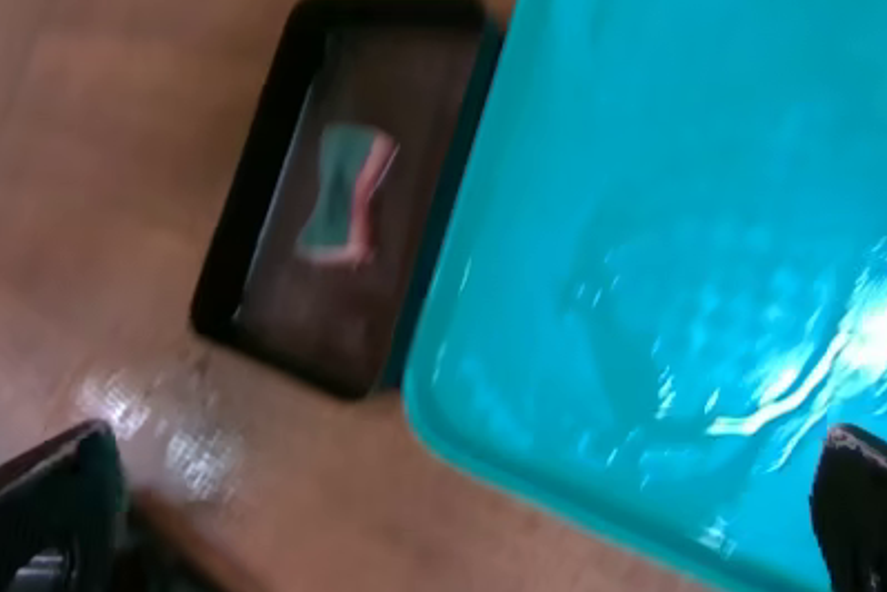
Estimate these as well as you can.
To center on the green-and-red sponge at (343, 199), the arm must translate left.
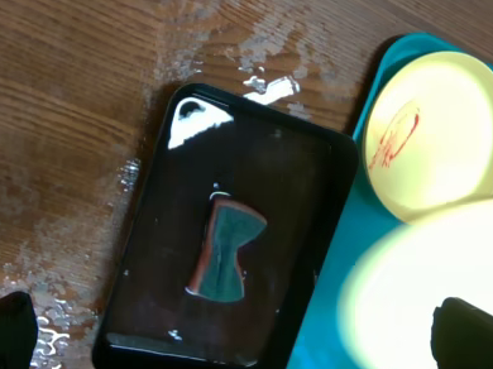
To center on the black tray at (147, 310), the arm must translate left.
